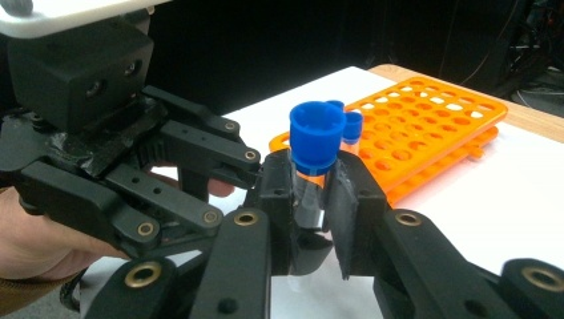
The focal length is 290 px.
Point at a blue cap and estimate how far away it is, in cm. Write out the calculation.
Position in the image: (318, 121)
Opposite edges: (317, 101), (317, 174)
Span in pixels = 174 − 101 = 73 px
Real span ≈ 2.0 cm
Depth = focal length × real span / span in pixels = 290 × 2.0 / 73 = 7.9 cm
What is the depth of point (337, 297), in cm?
22.1
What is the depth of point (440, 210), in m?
0.273
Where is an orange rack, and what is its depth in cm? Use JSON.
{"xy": [430, 121], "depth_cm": 31.2}
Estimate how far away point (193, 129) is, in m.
0.148
